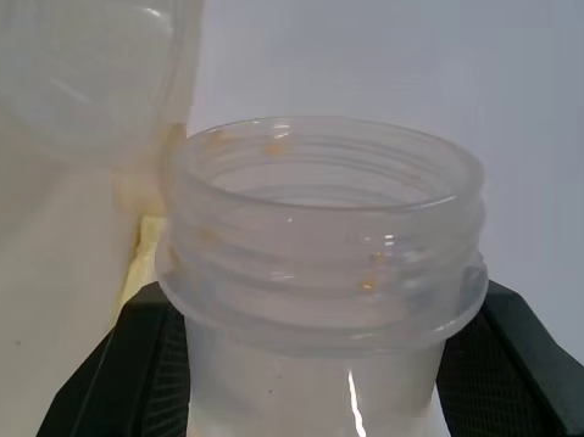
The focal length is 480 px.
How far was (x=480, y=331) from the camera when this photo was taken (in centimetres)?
7.4

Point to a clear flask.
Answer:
[327, 267]

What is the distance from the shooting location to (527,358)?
0.066m

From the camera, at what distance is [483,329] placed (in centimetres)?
7.3

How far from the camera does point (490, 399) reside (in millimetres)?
70

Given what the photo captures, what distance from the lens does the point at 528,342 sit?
6.9 centimetres

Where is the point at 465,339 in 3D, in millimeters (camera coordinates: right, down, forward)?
(27, 19, 77)

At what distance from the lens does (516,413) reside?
6.5 centimetres

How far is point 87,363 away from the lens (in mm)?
63

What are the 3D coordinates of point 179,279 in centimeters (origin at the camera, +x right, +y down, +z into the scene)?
(-1.7, 0.9, 7.3)

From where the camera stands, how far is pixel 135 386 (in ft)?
0.198
